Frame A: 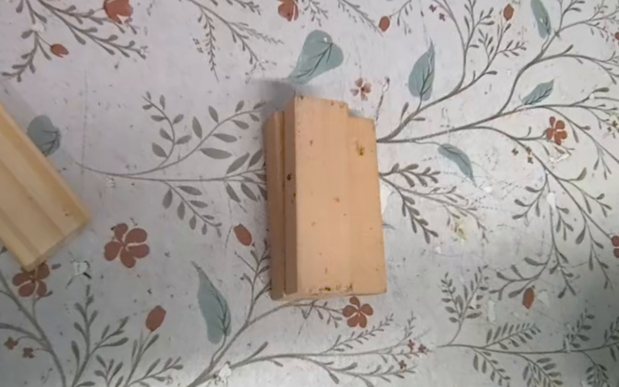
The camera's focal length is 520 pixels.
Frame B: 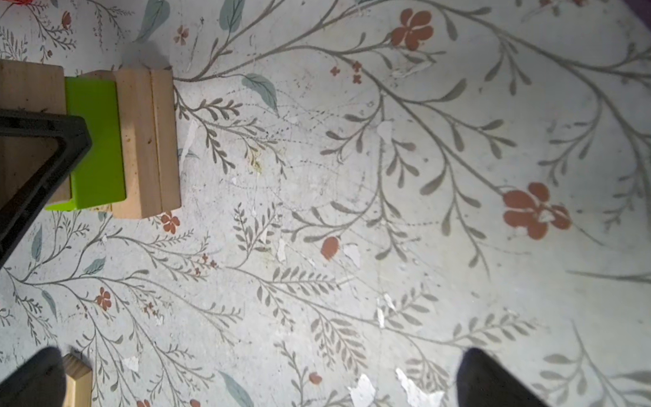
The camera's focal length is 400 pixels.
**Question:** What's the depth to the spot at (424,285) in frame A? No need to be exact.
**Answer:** 0.25 metres.

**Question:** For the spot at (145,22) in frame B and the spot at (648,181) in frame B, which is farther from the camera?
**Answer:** The spot at (145,22) in frame B.

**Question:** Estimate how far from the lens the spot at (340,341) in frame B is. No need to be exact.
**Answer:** 0.19 metres or so.

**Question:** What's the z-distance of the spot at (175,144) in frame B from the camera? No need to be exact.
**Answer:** That's 0.21 metres.

